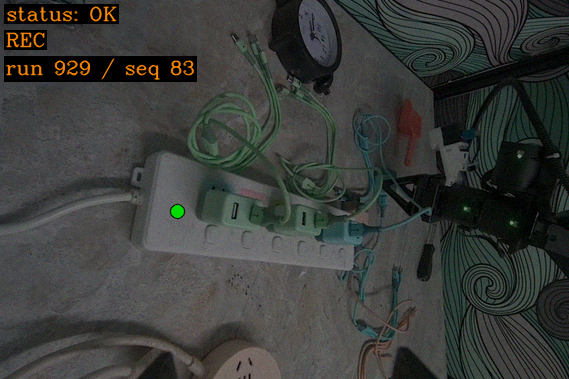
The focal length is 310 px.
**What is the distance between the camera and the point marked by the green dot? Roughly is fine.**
259 mm

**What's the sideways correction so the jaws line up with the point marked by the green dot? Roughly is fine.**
89 mm left

